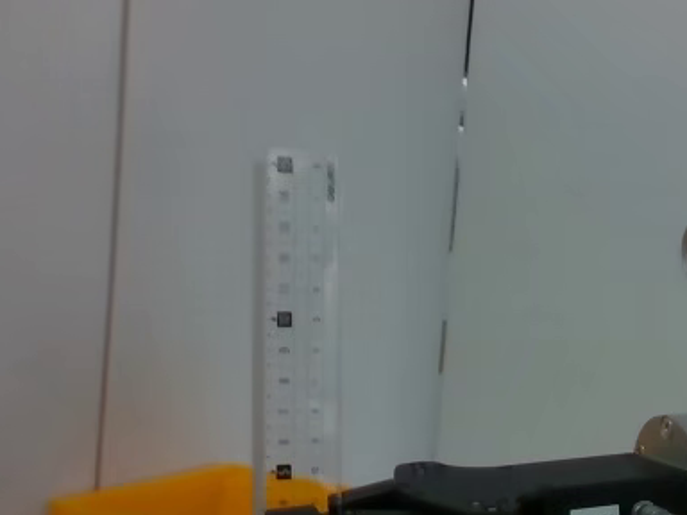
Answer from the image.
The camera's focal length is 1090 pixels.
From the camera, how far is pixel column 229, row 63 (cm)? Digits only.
61.6
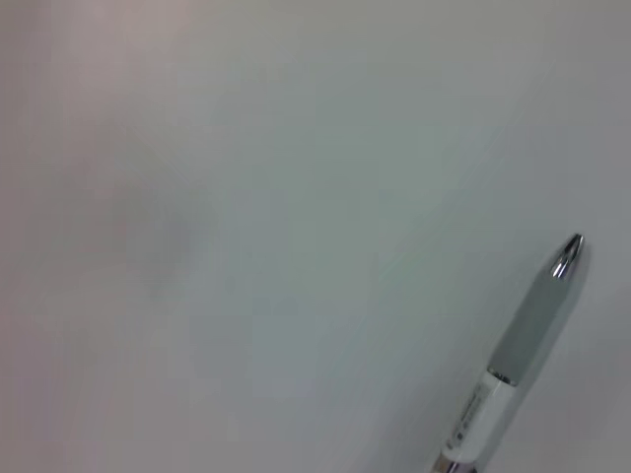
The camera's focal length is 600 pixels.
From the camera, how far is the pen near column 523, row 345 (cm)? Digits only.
21.5
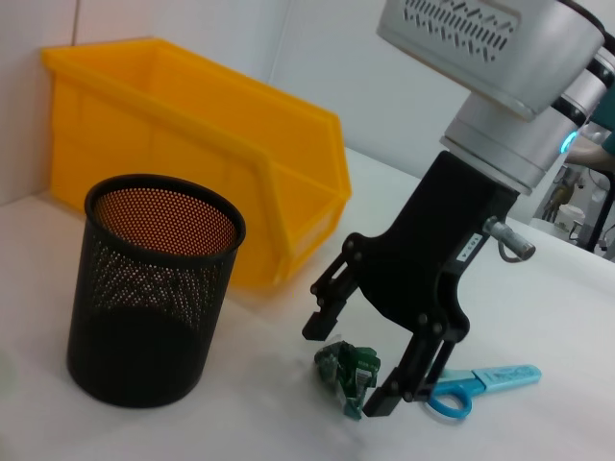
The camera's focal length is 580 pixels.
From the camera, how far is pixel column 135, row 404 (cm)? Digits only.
31.9
